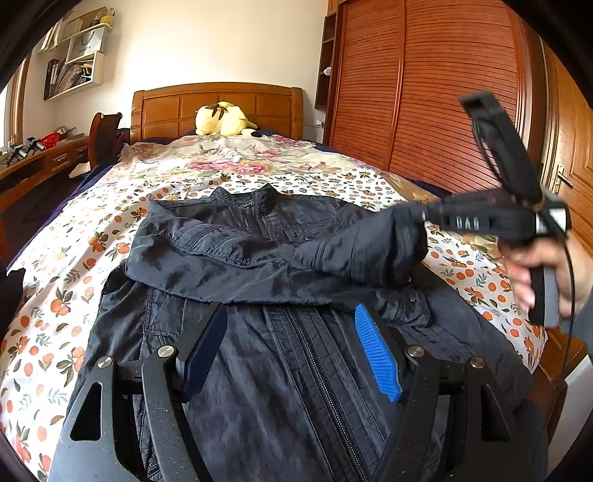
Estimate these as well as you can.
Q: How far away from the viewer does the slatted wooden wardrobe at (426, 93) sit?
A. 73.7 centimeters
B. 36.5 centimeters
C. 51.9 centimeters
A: A.
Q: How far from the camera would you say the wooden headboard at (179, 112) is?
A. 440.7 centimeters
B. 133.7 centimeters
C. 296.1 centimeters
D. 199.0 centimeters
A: B.
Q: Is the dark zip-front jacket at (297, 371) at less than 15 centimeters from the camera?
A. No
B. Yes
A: A.
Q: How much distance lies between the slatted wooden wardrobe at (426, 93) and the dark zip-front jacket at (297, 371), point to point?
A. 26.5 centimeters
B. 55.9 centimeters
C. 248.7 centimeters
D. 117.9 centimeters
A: D.
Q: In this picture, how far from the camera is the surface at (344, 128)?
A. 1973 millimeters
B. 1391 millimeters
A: B.
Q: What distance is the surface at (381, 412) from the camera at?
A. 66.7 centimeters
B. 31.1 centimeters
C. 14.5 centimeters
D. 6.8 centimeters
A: C.
